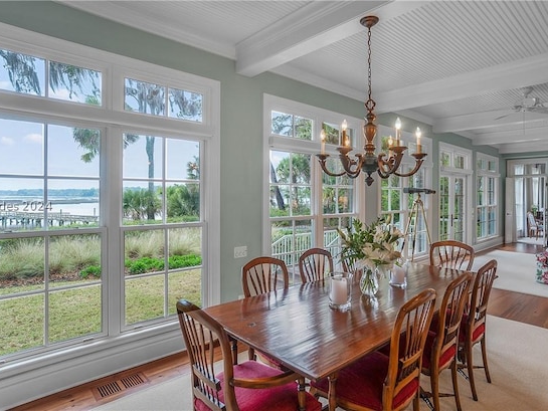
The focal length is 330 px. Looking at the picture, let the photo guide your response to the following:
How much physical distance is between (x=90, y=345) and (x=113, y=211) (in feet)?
3.60

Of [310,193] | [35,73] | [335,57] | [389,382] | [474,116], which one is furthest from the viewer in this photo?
[474,116]

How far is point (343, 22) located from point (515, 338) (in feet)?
11.8

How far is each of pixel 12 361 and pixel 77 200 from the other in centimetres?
124

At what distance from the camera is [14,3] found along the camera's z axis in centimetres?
239

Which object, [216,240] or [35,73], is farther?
[216,240]

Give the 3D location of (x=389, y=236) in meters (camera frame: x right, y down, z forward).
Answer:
(0.78, 0.21, 2.16)

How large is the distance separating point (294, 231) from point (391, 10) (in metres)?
2.65

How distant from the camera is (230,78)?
3.49 metres

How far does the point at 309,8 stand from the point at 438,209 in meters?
5.49

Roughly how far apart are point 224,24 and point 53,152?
5.87 feet

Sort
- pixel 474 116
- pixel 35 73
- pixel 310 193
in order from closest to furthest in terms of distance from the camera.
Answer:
pixel 35 73, pixel 310 193, pixel 474 116

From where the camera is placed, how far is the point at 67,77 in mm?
2660

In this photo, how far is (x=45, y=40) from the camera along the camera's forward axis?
2503 millimetres

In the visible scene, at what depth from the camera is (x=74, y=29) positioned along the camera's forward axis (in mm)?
2617

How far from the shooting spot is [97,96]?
2.78m

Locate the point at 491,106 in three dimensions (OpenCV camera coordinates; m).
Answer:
(3.77, -1.72, 5.46)

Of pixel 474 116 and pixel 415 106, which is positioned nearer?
pixel 415 106

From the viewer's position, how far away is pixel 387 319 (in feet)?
6.29

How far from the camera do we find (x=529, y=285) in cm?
532

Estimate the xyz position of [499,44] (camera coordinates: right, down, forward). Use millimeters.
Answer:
(2290, -1634, 3196)

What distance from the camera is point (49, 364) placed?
2564 mm

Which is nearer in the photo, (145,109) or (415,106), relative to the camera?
(145,109)
